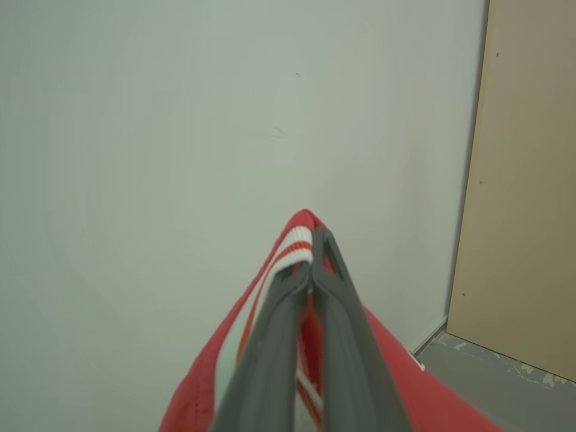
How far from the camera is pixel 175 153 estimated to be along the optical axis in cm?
31.4

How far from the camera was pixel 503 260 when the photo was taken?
83.1 centimetres

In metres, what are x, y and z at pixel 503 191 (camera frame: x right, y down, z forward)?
(0.635, -0.075, 0.810)

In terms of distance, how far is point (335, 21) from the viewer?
17.13 inches

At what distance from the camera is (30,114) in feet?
0.787

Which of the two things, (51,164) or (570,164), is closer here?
(51,164)

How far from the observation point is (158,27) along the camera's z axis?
0.288m

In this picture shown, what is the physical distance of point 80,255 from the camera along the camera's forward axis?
27.9cm

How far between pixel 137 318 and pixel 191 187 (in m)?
0.156

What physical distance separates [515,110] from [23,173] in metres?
1.022

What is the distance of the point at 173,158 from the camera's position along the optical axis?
315 millimetres

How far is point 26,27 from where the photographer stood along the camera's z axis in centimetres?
23.0

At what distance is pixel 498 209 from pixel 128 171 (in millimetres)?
953

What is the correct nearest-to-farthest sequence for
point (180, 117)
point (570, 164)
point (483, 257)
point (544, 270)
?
point (180, 117) → point (570, 164) → point (544, 270) → point (483, 257)

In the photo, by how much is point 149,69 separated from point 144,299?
236 millimetres

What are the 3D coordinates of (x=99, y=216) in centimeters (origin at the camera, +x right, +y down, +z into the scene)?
(-17.8, 0.0, 28.2)

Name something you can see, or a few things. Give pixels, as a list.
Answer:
- garment (401, 384)

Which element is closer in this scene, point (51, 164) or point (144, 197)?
point (51, 164)
